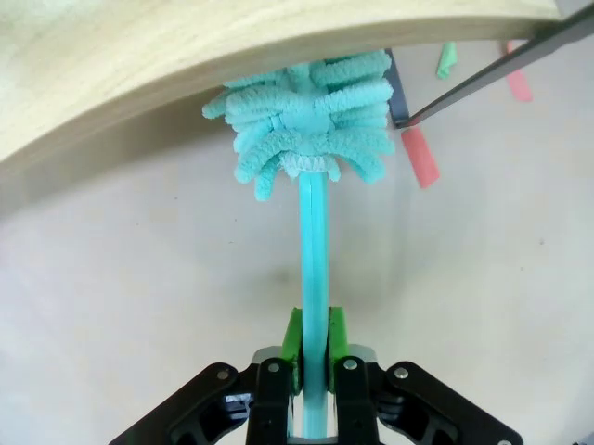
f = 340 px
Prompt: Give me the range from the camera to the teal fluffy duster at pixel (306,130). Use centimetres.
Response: about 10.6 centimetres

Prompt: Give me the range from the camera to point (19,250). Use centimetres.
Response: about 23.7 centimetres

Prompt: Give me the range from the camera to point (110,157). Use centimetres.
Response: about 21.6 centimetres

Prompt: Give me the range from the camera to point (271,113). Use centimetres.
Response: about 10.5 centimetres

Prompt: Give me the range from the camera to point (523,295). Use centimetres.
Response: about 21.4 centimetres

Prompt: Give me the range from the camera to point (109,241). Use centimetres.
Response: about 22.8 centimetres

